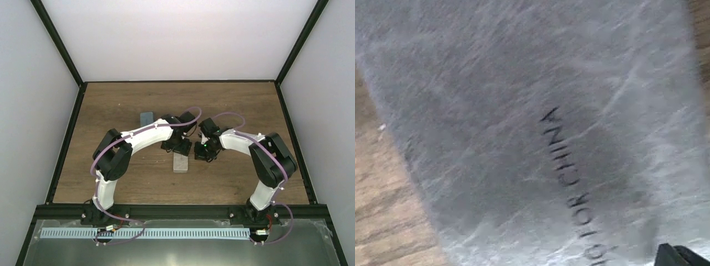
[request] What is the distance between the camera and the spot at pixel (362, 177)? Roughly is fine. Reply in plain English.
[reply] Its depth is about 13 cm.
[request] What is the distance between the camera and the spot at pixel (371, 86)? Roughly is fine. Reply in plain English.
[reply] Its depth is about 12 cm.
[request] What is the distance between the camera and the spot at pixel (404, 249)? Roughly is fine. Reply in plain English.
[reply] Its depth is about 14 cm.
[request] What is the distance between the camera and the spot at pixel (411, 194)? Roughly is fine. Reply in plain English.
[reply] Its depth is about 13 cm.
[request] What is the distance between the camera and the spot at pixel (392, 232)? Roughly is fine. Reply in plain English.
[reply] Its depth is about 14 cm.
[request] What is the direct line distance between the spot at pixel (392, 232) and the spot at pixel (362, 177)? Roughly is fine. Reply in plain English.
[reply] About 2 cm apart.
